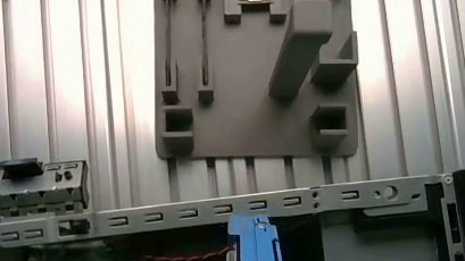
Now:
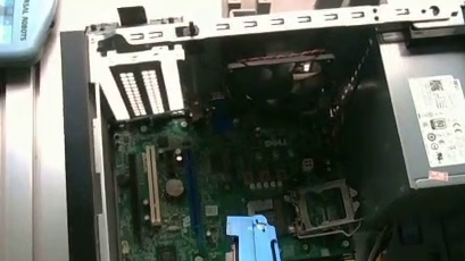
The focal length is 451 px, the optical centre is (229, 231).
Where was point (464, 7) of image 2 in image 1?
[429, 185]
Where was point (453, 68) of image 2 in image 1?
[410, 260]
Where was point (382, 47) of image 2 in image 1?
[324, 232]
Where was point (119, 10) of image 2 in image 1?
[6, 168]
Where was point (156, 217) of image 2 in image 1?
out of view
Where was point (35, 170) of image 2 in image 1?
out of view
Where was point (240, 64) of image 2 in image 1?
[145, 259]
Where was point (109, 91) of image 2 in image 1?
hidden
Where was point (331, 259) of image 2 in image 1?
out of view
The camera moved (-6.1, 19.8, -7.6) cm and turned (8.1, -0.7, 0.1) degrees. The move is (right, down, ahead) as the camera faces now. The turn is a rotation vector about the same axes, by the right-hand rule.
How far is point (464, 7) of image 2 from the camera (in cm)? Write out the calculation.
In image 1: (429, 185)
Lens distortion: small
With the camera's turn undone = (429, 185) rotated by (-8.1, 0.7, -0.1) degrees = (435, 248)
Disparity in y = 248 − 7 = 241 px
Pixels from centre = 248 − 231 = 17 px
Depth = (focal length × move down − pixels from centre × move ahead) / disparity = (451 × 19.8 − 17 × (-7.6)) / 241 = (8929.8 − (-129.2)) / 241 = 9059 / 241 = 37.6 cm
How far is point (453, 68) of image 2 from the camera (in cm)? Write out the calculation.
In image 1: (410, 260)
Lens distortion: small
With the camera's turn undone = (410, 260) rotated by (-8.1, 0.7, -0.1) degrees = (420, 325)
Disparity in y = 325 − 68 = 257 px
Pixels from centre = 325 − 231 = 94 px
Depth = (focal length × move down − pixels from centre × move ahead) / disparity = (451 × 19.8 − 94 × (-7.6)) / 257 = (8929.8 − (-714.4)) / 257 = 9644.2 / 257 = 37.5 cm
